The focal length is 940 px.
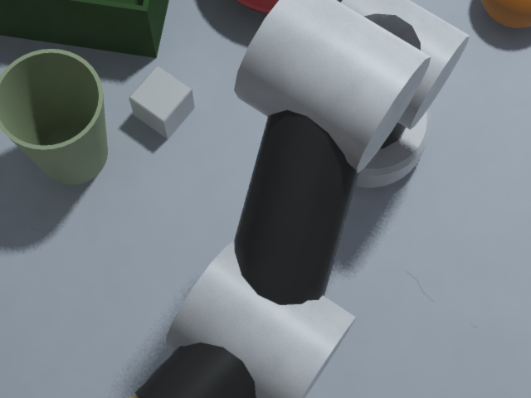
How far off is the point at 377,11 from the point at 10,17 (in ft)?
1.030

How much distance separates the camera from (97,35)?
0.751 meters

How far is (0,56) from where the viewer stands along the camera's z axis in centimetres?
77.2

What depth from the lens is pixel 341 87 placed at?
0.464 m

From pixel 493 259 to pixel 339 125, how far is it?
11.74 inches

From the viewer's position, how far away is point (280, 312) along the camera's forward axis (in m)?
0.482

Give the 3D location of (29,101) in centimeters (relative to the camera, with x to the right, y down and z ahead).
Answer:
(-17.4, -7.2, 69.7)

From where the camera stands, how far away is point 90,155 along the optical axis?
688mm

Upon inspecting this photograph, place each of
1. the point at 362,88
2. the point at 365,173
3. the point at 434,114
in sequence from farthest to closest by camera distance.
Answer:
the point at 434,114
the point at 365,173
the point at 362,88

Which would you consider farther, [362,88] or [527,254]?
[527,254]

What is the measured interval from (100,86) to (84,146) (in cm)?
4.4

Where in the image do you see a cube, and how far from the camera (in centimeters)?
[162,102], 72.2 centimeters

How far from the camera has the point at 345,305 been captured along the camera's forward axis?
708 mm

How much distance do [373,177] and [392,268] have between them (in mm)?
71

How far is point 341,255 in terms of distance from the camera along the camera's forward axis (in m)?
0.721

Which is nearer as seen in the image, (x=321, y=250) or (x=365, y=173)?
(x=321, y=250)

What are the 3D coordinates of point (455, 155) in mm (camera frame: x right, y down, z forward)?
(151, -35, 749)

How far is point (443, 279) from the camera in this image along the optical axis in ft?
2.349
